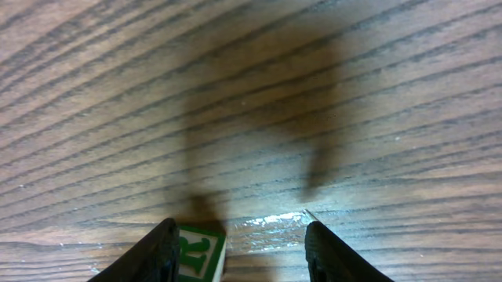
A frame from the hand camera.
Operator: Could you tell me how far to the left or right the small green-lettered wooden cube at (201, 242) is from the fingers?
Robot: left 2.1 cm
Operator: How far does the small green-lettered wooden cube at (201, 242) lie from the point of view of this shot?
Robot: 11.4 cm
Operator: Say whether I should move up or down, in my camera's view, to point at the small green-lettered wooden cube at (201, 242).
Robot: down
